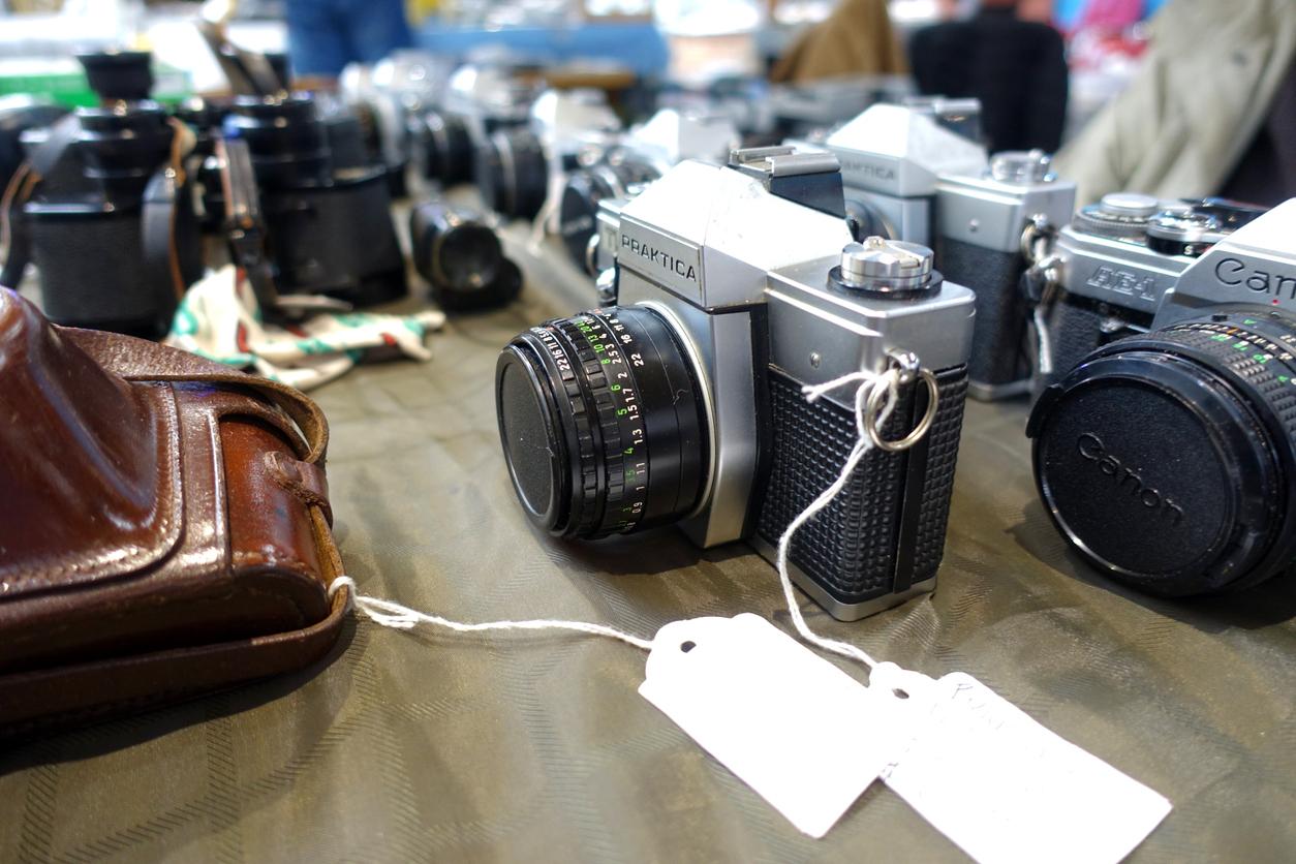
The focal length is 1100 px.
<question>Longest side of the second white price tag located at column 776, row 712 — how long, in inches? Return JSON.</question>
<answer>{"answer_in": 2}</answer>
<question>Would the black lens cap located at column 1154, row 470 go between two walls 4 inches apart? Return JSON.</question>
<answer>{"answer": true}</answer>
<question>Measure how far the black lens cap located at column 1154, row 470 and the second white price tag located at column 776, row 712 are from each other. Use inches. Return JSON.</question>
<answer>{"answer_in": 4}</answer>
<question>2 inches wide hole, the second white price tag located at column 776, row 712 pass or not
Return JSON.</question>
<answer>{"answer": true}</answer>
